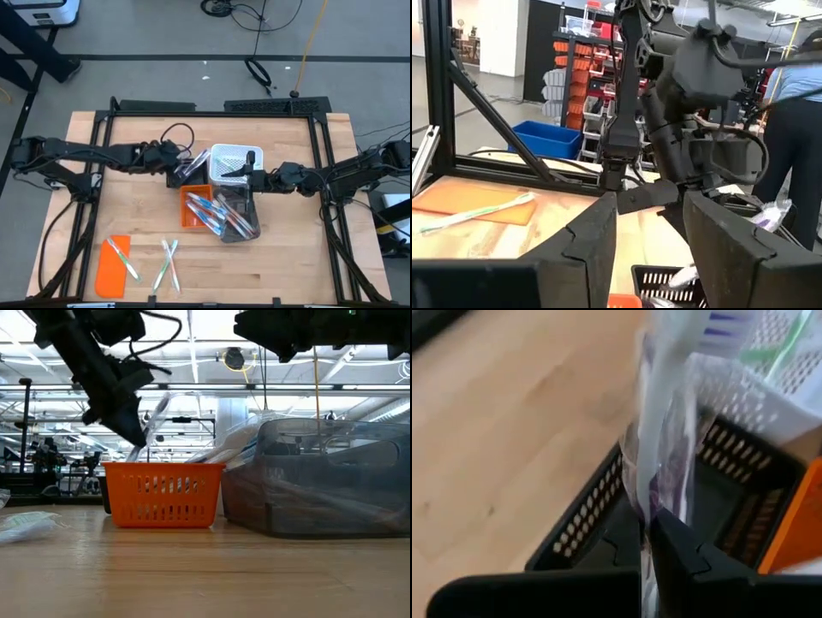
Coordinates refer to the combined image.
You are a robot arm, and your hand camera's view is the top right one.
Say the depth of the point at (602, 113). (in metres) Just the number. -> 2.320
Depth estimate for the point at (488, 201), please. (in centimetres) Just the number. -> 52.3
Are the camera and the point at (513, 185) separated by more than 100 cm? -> nope
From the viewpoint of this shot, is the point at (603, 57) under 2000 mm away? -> nope
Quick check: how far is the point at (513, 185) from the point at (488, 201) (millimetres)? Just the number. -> 77
